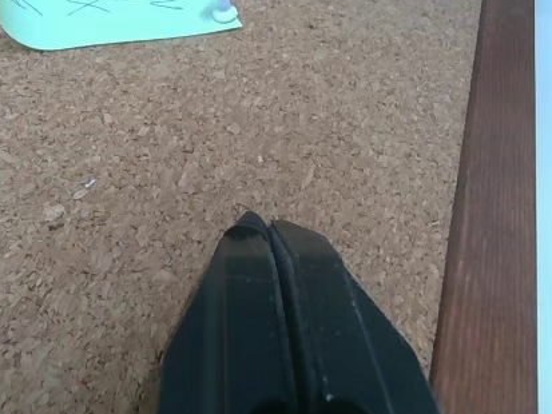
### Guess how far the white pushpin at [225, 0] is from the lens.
The white pushpin at [225, 0] sits about 15.3 centimetres away.

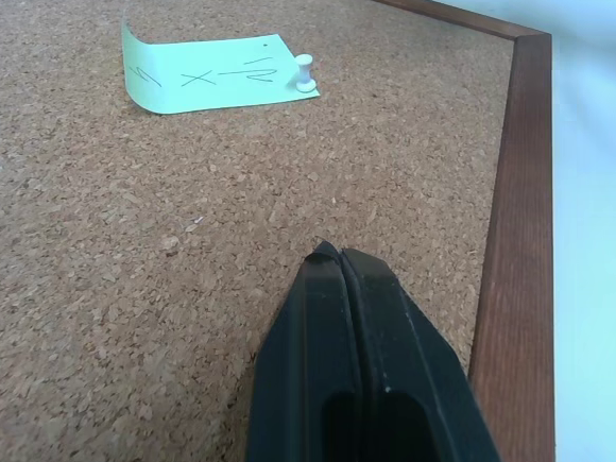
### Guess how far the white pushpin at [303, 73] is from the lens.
The white pushpin at [303, 73] sits about 15.5 centimetres away.

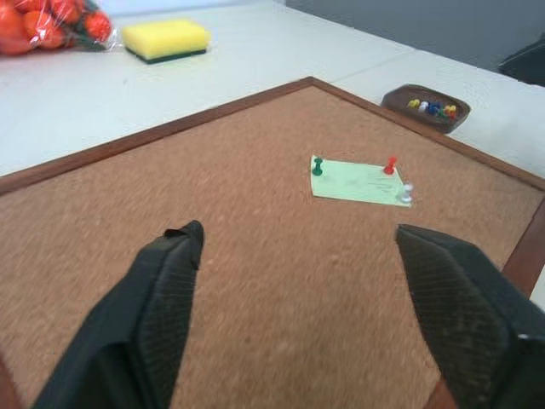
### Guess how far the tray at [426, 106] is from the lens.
The tray at [426, 106] sits about 38.7 centimetres away.

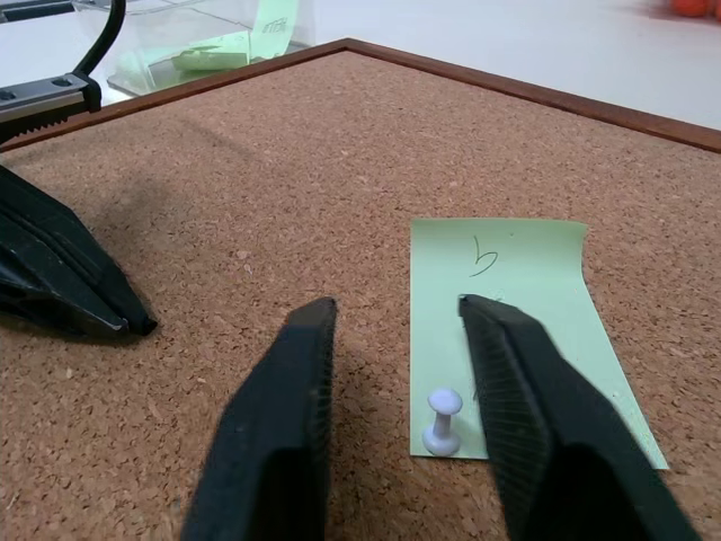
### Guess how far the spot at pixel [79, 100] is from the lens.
The spot at pixel [79, 100] sits about 15.2 centimetres away.

